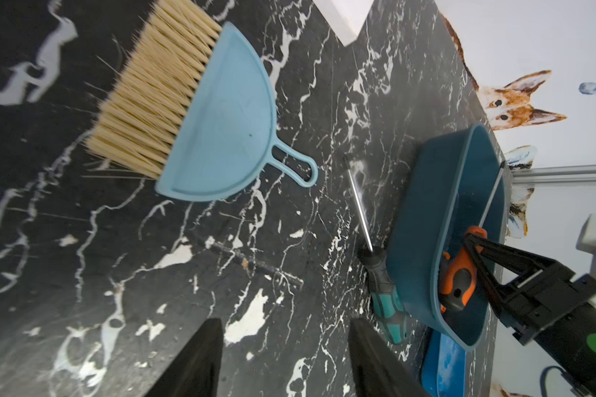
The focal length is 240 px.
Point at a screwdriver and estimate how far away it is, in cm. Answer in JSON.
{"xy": [391, 315], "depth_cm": 25.5}
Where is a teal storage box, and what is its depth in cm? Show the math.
Location: (454, 173)
Edges: (433, 328), (449, 133)
Apparent span = sqrt((449 - 433)^2 + (328 - 133)^2) = 196 px
Physical span ≈ 21.8 cm
Distance = focal length * physical span / apparent span = 240 * 21.8 / 196 = 26.7 cm
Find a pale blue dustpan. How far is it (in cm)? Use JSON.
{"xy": [226, 141], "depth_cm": 17.4}
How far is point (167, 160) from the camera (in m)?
0.15
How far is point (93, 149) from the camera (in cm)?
13.0
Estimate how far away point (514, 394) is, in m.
0.53
